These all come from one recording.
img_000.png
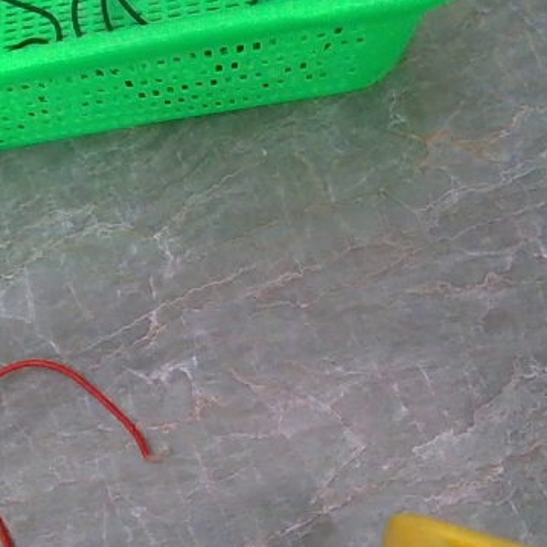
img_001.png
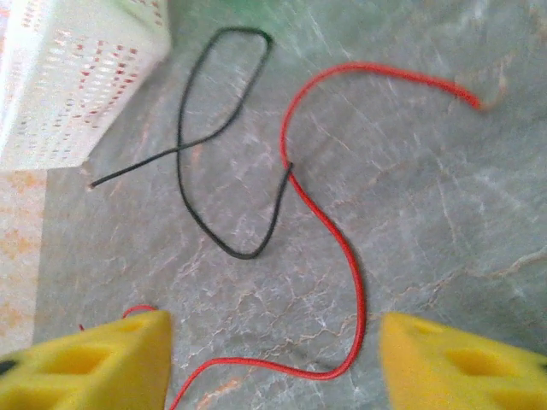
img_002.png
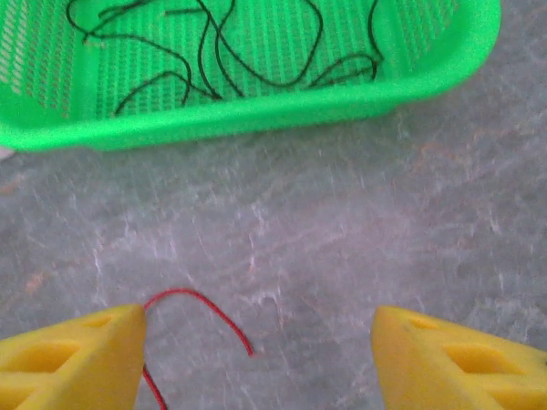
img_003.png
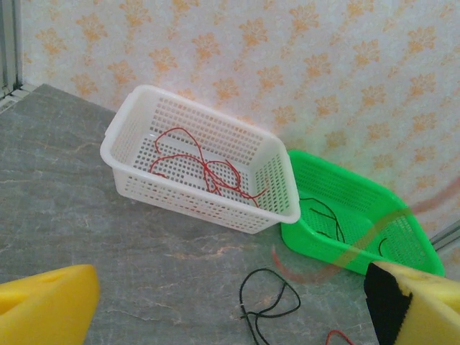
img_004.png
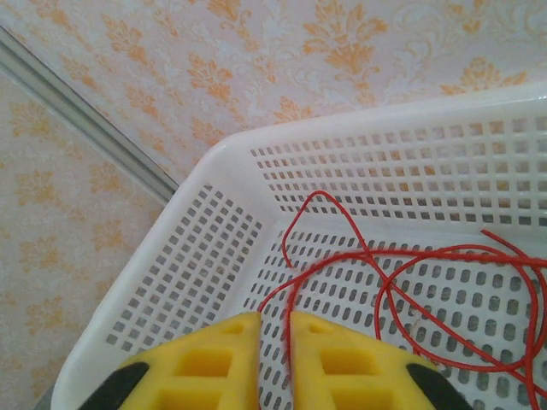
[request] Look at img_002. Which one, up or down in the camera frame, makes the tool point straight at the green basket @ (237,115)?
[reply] Up
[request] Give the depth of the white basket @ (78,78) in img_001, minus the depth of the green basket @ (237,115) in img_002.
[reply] 8.7 cm
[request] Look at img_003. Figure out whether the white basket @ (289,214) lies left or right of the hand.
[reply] Right
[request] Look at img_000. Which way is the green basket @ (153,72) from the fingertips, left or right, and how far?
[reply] 1.7 cm left
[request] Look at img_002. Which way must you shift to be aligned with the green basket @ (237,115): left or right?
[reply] Left
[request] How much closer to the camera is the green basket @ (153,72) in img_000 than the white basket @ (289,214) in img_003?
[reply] 21.3 cm
